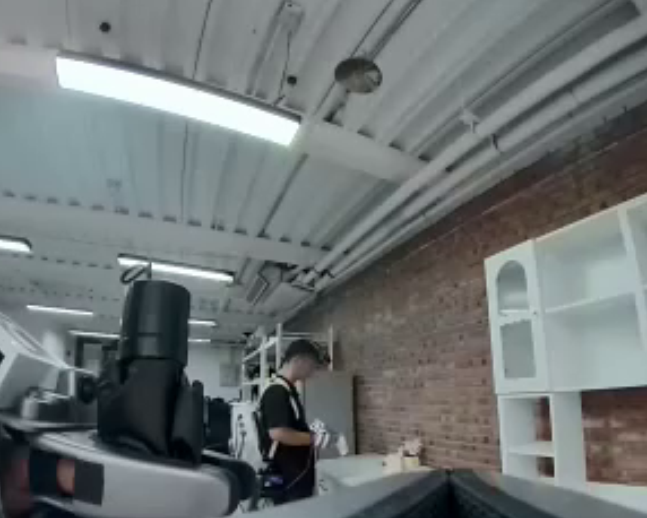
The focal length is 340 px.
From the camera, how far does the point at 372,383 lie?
297.2 cm

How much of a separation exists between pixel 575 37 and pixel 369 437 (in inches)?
130.25

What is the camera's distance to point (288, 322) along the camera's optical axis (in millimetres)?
5505

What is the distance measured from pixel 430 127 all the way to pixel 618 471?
7.233 ft

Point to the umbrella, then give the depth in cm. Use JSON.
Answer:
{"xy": [154, 378], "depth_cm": 19.8}

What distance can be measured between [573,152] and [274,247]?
3181 mm

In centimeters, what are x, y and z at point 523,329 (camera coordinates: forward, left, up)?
(122.7, -81.7, -28.4)

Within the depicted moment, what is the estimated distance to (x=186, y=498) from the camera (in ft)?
0.447

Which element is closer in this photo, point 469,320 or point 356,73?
point 356,73

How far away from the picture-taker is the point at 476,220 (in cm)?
207.9

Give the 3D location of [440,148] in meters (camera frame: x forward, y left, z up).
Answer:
(2.283, -0.768, 0.799)

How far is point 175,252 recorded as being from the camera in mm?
4346

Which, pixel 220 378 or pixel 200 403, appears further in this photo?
pixel 220 378

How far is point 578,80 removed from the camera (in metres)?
1.174

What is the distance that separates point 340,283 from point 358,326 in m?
0.755

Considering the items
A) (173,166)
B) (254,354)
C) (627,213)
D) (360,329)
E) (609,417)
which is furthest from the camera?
(254,354)

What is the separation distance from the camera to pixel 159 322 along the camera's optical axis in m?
0.217

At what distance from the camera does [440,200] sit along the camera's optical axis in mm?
2218
